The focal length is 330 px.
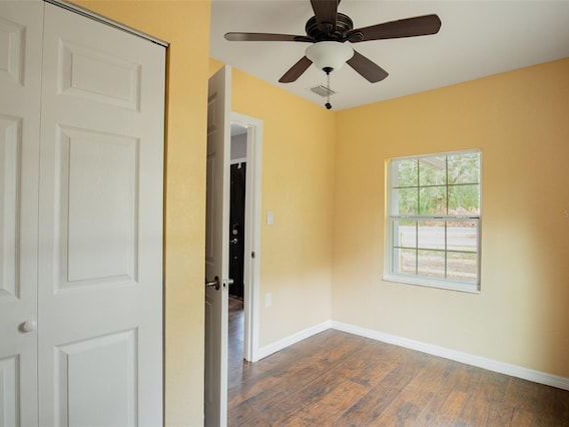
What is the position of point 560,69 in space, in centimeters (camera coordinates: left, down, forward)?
(-214, -111, 261)

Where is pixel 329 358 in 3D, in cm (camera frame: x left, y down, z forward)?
(-41, 133, 306)

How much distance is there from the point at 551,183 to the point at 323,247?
210 centimetres

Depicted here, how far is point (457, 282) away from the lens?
10.4 feet

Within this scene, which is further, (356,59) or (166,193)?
(356,59)

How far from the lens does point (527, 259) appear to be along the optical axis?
2724 mm

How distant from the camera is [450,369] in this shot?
2.87 metres

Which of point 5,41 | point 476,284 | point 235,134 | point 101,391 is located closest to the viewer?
point 5,41

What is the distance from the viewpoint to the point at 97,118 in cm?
129

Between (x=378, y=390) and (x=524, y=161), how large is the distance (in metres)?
2.17

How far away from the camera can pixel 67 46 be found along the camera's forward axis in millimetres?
1217

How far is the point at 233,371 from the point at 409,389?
54.7 inches

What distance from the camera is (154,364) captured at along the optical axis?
57.3 inches

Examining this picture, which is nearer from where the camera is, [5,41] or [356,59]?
[5,41]

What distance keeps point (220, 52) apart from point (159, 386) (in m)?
2.24

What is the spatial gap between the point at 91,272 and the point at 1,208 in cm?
36

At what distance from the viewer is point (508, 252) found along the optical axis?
2.81 m

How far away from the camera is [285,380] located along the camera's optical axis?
2.63m

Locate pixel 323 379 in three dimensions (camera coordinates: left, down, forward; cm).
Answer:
(-31, 132, 266)

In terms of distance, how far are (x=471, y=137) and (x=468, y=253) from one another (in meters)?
1.05

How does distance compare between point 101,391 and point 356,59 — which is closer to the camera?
point 101,391

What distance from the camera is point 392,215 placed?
11.6 feet

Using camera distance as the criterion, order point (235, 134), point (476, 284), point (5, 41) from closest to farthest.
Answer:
point (5, 41)
point (476, 284)
point (235, 134)
